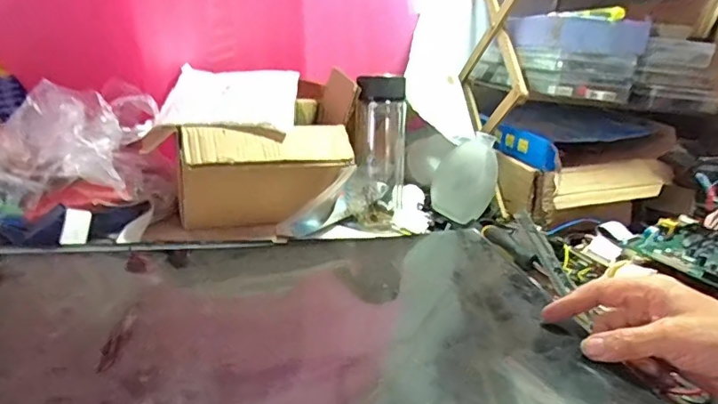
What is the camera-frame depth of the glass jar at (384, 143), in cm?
75.6
